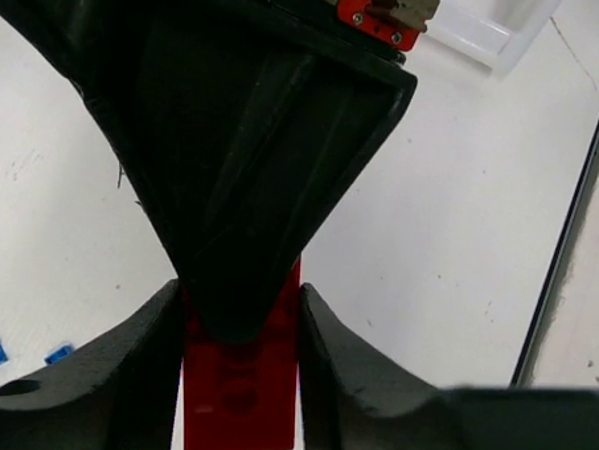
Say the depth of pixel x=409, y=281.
386 mm
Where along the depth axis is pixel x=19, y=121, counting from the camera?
366 mm
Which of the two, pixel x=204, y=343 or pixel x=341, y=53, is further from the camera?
Pixel x=204, y=343
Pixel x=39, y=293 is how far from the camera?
340 mm
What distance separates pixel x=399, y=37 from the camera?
104 mm
